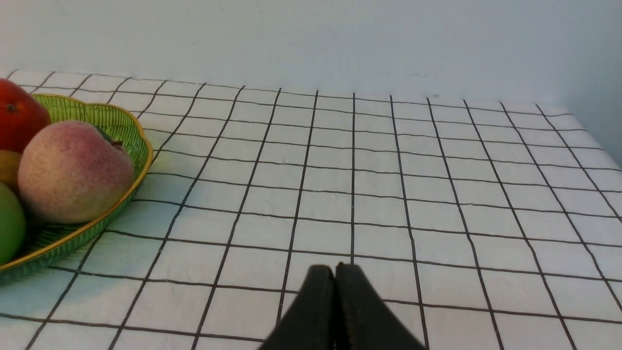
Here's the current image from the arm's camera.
the plate seen at (122, 127) observed depth: 432 mm
distance to the spot at (422, 111) minus distance to the spot at (9, 262): 266 mm
straight-line distance the spot at (162, 227) to the plate seen at (122, 127): 128 mm
viewer distance to the spot at (128, 266): 330 mm
the spot at (38, 324) distance to camera: 285 mm
